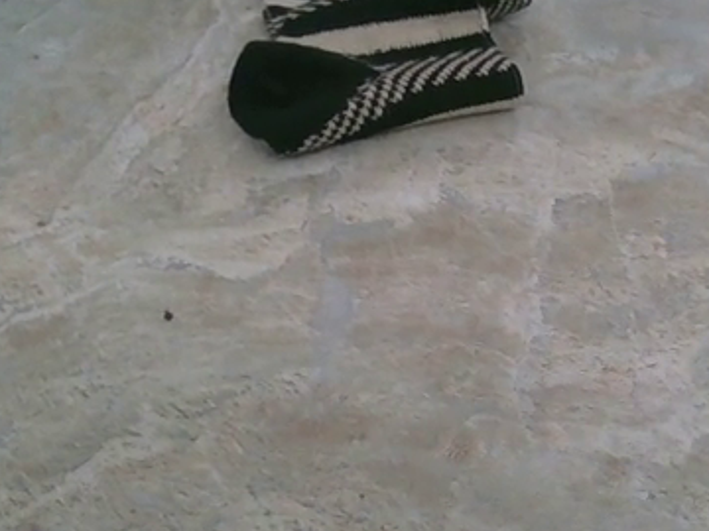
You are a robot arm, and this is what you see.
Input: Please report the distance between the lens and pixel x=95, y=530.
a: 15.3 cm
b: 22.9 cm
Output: a
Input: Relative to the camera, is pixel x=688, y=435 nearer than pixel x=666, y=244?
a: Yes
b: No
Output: a
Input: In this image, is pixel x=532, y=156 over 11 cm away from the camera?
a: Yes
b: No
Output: a
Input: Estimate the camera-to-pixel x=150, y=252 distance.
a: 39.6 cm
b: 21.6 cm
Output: b
